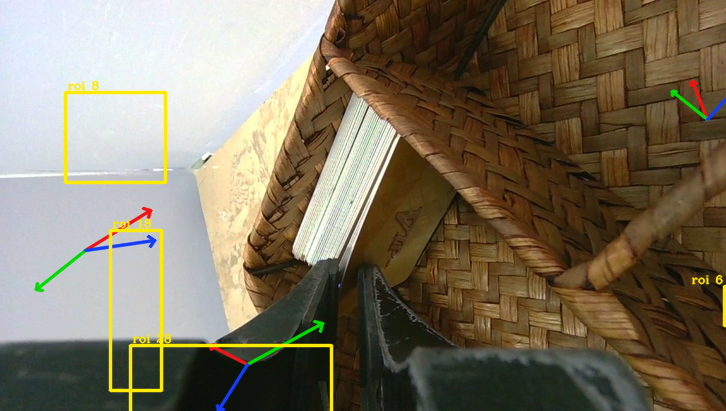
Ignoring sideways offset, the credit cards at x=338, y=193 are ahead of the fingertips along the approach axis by 0.7 inches.
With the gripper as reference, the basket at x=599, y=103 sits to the right.
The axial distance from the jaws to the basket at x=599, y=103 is 1.1 inches.
